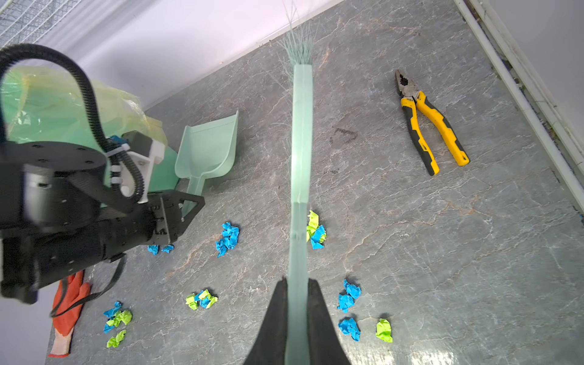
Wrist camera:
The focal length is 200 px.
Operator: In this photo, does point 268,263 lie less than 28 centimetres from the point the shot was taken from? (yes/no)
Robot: No
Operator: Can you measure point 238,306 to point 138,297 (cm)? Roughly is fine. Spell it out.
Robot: Twenty-seven centimetres
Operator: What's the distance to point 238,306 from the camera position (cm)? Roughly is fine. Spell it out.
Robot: Thirty-seven centimetres
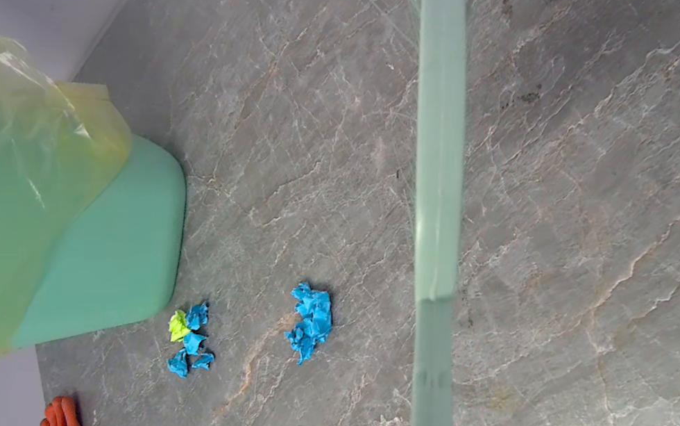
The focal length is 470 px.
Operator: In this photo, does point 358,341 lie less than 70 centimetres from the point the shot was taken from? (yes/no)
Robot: Yes
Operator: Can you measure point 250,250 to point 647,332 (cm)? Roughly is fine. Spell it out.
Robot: Thirty-four centimetres
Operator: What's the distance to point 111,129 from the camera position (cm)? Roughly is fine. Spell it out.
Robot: Forty-eight centimetres
